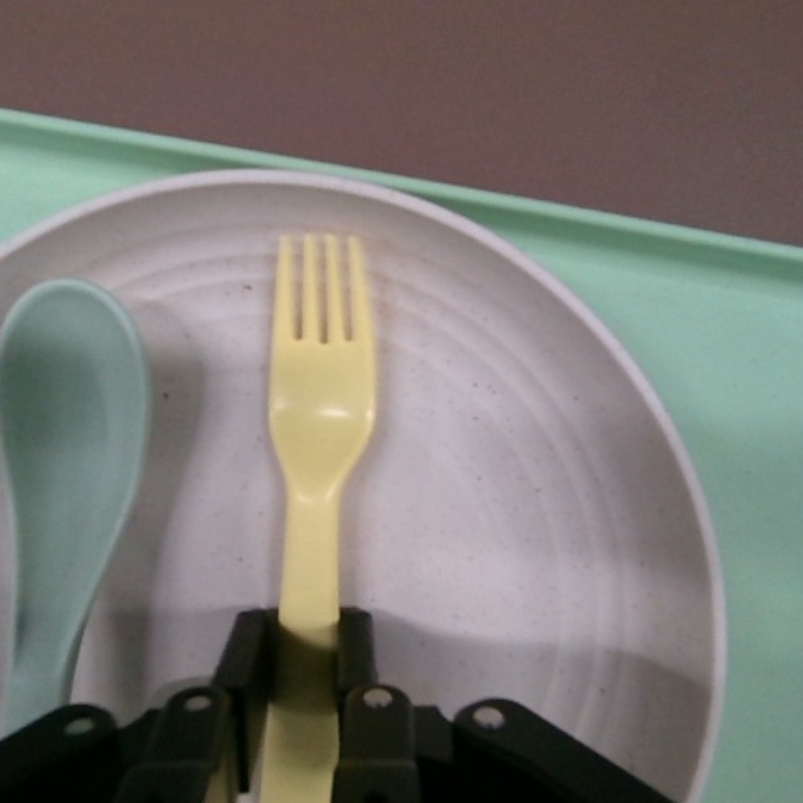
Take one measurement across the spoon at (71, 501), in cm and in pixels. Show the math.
True size ≈ 9.6 cm
Edge pixels: (71, 279), (71, 690)
Size in pixels = 690 - 279 = 411 px
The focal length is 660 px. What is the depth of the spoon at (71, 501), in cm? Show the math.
Distance from the camera = focal length × true size / size in pixels = 660 × 9.6 / 411 = 15.4 cm
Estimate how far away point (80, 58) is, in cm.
16.8
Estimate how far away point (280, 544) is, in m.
0.162
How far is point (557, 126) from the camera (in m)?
0.165
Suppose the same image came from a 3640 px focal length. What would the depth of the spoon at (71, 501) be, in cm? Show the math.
Distance from the camera = focal length × true size / size in pixels = 3640 × 9.6 / 411 = 85.0 cm
